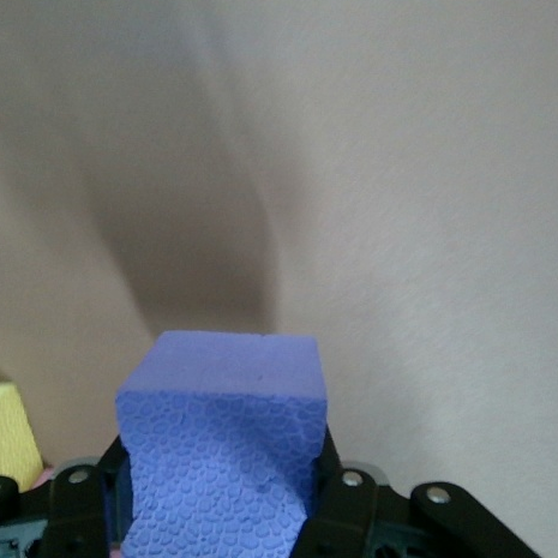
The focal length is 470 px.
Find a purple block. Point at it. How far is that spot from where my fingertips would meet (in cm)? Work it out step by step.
Where the fingertips would meet: pixel (229, 450), depth ≈ 16.4 cm
Purple block: pixel (221, 413), depth ≈ 13.0 cm
Forward = object depth - fingertip depth = 13.0 - 16.4 = -3.4 cm
Right of the fingertips ≈ 0.0 cm
Down from the fingertips ≈ -2.4 cm
Distance = √(forward² + right² + down²) = √((-3.4)² + 0.0² + (-2.4)²) = 4.2 cm
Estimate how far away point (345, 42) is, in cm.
19.3
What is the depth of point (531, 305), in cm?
22.1
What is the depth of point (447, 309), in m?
0.225
